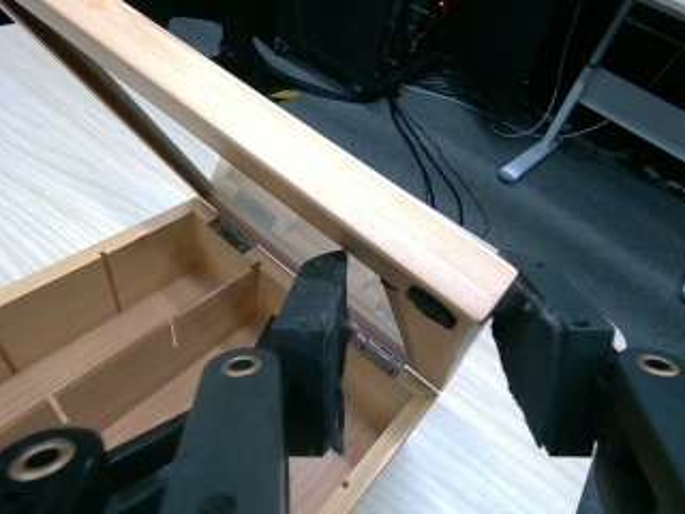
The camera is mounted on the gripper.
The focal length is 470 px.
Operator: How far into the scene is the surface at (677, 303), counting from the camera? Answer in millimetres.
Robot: The depth is 1452 mm.
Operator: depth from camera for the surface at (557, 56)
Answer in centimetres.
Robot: The depth is 186.5 cm.
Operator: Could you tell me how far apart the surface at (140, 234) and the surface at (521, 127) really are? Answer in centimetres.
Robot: Somewhere around 203.9 cm.
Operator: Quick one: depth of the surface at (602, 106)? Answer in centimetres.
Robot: 169.9 cm, roughly.
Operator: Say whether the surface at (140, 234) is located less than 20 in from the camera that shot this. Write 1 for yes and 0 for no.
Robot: 1
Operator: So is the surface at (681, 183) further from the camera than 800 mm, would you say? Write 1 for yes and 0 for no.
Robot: 1
